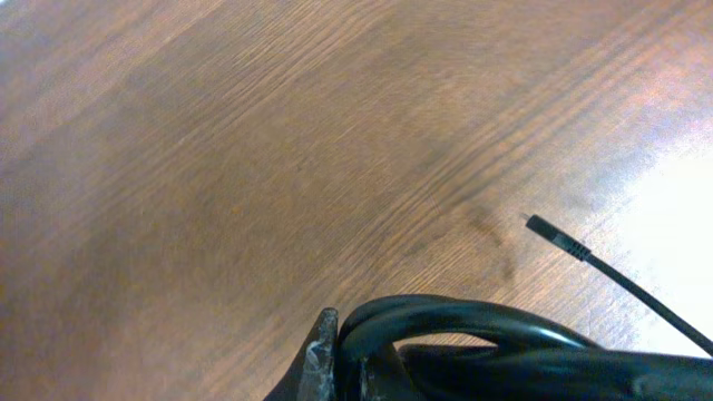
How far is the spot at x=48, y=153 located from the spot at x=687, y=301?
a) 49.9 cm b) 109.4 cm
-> a
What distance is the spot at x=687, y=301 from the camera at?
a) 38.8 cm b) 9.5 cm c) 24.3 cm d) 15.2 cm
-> c
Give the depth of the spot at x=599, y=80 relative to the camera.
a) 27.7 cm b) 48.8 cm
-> a
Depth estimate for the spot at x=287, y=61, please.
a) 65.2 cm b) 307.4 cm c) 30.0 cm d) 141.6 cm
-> c
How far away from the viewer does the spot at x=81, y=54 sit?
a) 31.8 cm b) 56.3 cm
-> a
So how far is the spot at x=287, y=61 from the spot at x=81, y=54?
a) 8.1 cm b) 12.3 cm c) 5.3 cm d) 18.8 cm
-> d
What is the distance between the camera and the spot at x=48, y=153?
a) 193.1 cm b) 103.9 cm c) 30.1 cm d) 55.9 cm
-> c
